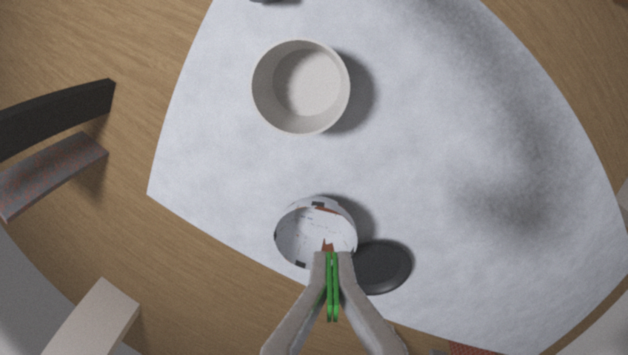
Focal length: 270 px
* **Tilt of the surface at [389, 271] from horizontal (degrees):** 0 deg
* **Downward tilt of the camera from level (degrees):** 64 deg
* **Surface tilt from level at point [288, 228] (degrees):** 58 deg
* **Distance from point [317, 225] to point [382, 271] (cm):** 20.7 centimetres
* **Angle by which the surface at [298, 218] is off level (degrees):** 1 deg
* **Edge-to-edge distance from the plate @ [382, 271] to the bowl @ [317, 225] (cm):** 2.5 centimetres
